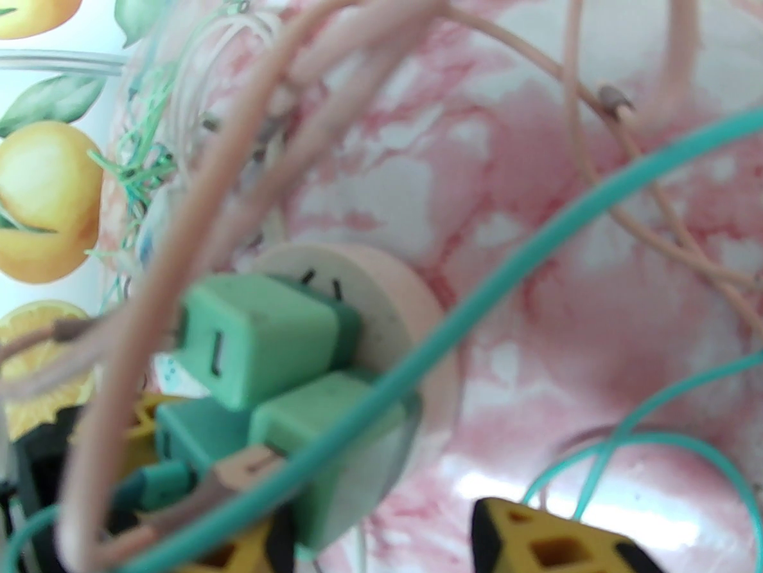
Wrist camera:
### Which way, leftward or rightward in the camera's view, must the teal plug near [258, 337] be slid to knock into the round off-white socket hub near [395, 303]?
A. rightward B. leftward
A

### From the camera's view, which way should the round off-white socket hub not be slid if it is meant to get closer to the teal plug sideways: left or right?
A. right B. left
A

